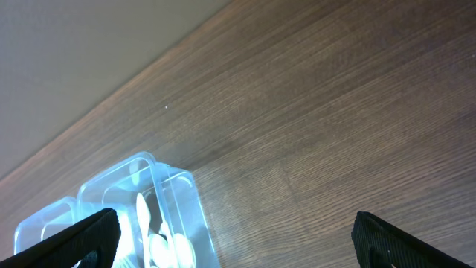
Suppose the broad white spoon at x=141, y=205 and a cup placed at the exact middle of the image trade positions. Which way does the broad white spoon at x=141, y=205 travel, left or right?
=> Right.
Want the container at x=139, y=176 closer to the image centre? Push it from which side, left or right?
=> Left.
Could a small leftward step, from the camera's view, help line the gripper up with the broad white spoon at x=141, y=205?
=> Yes.
Moving sideways, through which edge could the container at x=139, y=176 leave the frame only after the longer trip: left or right?
=> Right.
